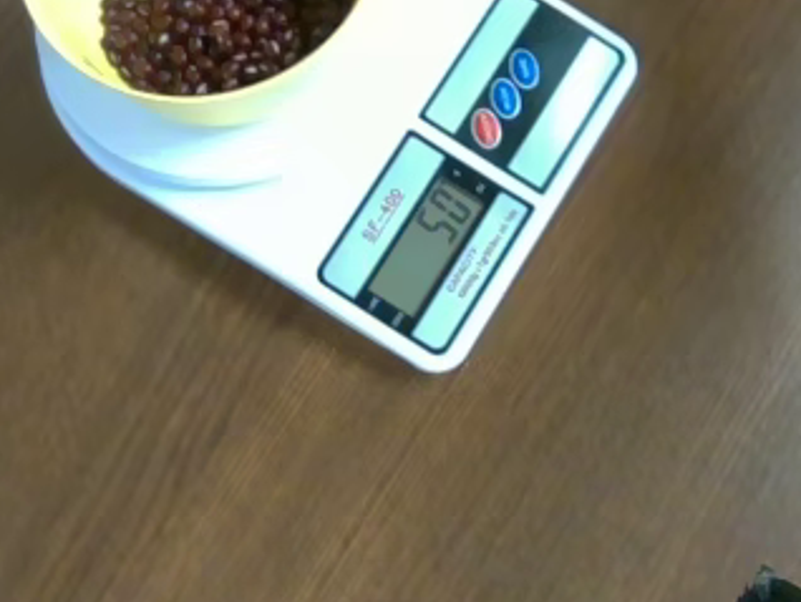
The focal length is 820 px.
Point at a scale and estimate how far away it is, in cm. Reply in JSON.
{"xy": [381, 195], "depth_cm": 30.5}
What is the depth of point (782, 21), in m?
0.336
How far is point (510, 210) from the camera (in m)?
0.308
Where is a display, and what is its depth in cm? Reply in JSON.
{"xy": [409, 273], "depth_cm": 30.2}
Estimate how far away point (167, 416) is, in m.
0.314
